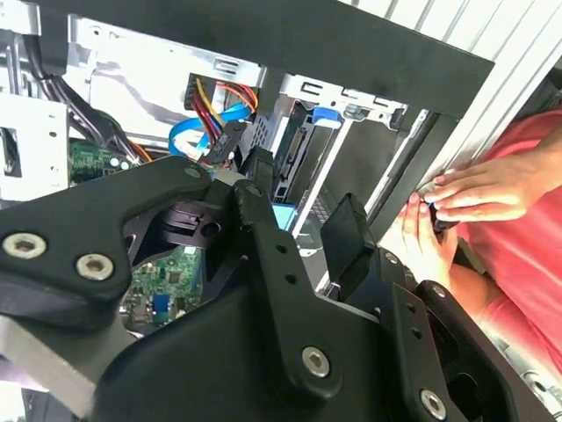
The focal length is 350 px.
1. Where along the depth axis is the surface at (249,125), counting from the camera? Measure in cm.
Roughly 27.8 cm.
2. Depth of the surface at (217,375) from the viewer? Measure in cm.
That's 6.2 cm.
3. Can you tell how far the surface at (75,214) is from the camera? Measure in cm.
I'd estimate 7.5 cm.
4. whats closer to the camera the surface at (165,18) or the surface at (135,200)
Looks like the surface at (135,200).
